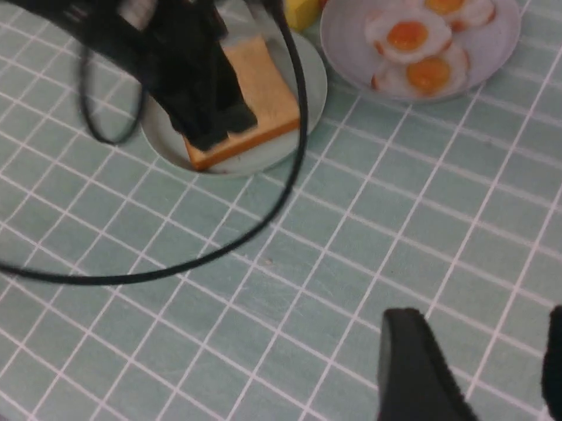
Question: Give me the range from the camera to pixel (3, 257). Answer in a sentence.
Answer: It's roughly 50.3 cm from the lens.

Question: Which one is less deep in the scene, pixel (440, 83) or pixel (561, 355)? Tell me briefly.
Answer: pixel (561, 355)

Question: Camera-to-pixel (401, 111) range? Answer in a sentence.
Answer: It's about 50.5 cm away.

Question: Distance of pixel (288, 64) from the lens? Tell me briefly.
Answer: Looks like 54.3 cm.

